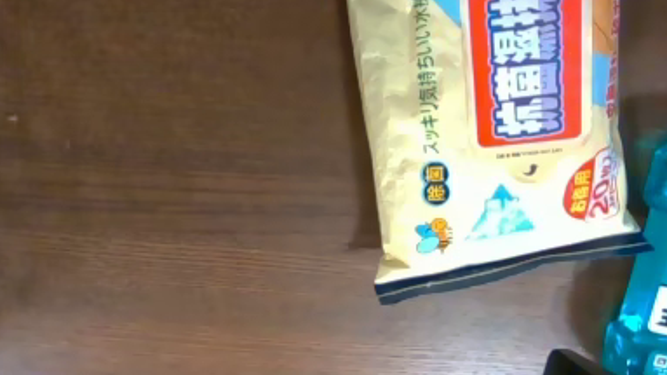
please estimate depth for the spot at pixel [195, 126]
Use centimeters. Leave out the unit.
26.8
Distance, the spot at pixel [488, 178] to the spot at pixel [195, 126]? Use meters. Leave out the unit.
0.138
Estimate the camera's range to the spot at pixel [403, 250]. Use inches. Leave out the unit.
11.0
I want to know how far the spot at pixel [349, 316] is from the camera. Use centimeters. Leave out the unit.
30.6
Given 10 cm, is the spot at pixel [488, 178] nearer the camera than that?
No.
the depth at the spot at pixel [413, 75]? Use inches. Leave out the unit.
10.2
